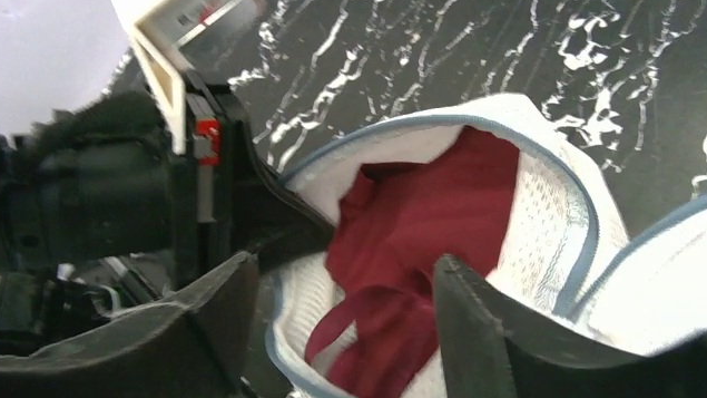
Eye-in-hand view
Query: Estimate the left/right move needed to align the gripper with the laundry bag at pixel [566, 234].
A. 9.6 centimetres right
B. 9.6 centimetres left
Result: A
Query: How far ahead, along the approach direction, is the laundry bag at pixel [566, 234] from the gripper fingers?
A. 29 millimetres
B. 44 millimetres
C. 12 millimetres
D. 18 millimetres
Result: B
